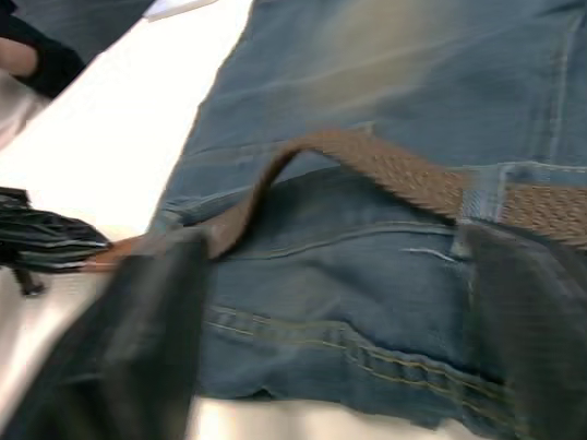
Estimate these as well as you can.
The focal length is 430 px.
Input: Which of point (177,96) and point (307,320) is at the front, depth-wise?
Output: point (307,320)
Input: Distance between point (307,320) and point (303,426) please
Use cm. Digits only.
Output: 4.1
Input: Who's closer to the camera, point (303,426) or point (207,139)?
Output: point (303,426)
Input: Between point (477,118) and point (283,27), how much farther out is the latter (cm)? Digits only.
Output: 17.7
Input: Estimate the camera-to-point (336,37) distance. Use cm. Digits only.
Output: 33.4
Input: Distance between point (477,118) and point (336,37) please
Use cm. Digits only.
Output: 16.7
